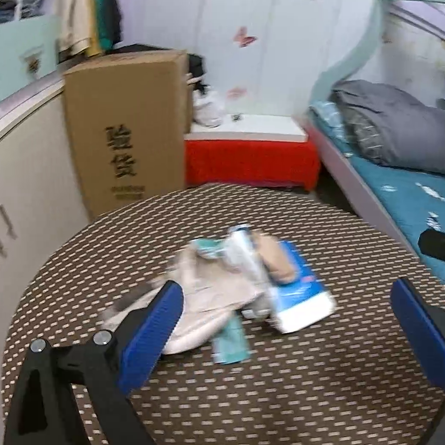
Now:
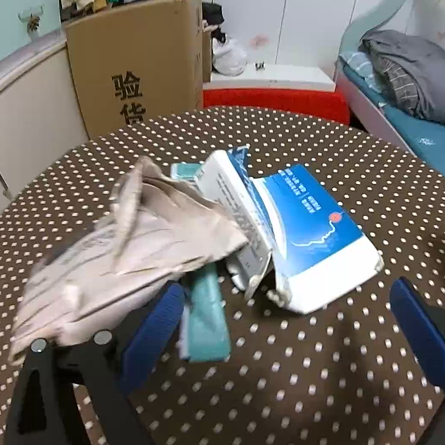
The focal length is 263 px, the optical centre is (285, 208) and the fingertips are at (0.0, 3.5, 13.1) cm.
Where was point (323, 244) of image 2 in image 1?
[299, 294]
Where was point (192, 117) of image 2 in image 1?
[189, 194]
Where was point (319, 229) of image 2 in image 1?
[297, 285]
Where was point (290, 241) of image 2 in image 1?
[279, 293]
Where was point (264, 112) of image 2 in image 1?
[246, 189]
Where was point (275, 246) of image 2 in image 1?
[270, 295]
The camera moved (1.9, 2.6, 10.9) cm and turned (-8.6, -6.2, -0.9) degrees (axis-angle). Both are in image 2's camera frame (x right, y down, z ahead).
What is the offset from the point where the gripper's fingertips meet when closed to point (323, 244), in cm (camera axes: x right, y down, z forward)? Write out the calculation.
Match in image 1: (299, 294)
Lens distortion: small
Without the rotation = (299, 294) rotated by (8.6, 6.2, 0.9) degrees = (326, 253)
Shift in y = 253 − 244 = 9 px, too small to triangulate
Estimated depth ≈ 16.2 cm
Right of the camera = (x − centre x) × depth ÷ focal length = (323 − 285) × 16.2 ÷ 263 = 2.3 cm
Down from the camera = (y − centre y) × depth ÷ focal length = (244 − 208) × 16.2 ÷ 263 = 2.2 cm
Offset = (right, down, depth) − fingertips = (2.3, 2.2, 16.2) − (0.0, 3.5, 13.1) = (2.3, -1.3, 3.1) cm
Is that point where the fingertips would close? no
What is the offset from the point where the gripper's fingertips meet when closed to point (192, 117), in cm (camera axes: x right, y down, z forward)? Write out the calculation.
Match in image 1: (189, 194)
Lens distortion: too large to triangulate
Estimated depth ≈ 27.9 cm
Right of the camera ≈ -10.8 cm
Down from the camera ≈ -10.6 cm
Offset = (right, down, depth) − fingertips = (-10.8, -10.6, 27.9) − (0.0, 3.5, 13.1) = (-10.8, -14.1, 14.8) cm
Is that point where the fingertips would close? no
